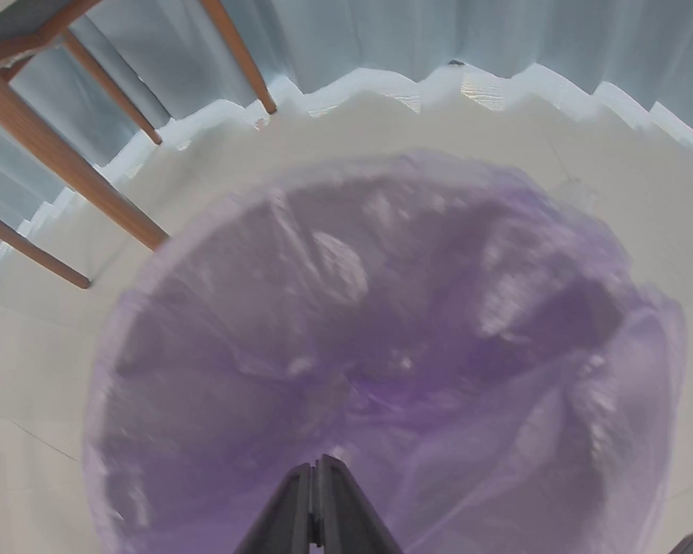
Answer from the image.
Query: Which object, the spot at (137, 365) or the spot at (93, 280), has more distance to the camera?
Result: The spot at (93, 280)
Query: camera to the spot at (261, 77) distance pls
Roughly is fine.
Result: 49cm
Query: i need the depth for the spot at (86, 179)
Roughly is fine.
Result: 19cm
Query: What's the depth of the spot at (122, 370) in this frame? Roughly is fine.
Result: 9cm
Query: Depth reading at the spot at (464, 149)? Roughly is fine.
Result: 41cm
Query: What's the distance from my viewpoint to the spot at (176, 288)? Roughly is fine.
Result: 11cm
